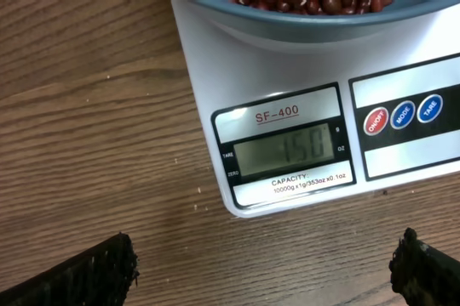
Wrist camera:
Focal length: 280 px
(1) Can you estimate how long the grey display is? Reply in plain English.
Solution: Best guess, 0.050 m.
(2) Do you know how wide the grey display is? Reply in plain English.
Solution: Somewhere near 0.018 m.
(3) Give the depth of the blue bowl relative to the camera. Reply in plain English.
Solution: Estimated at 0.064 m.
(4) The blue bowl near <312, 25> from the scale near <342, 119>, distance? Reply in plain English.
Solution: 0.087 m or so.
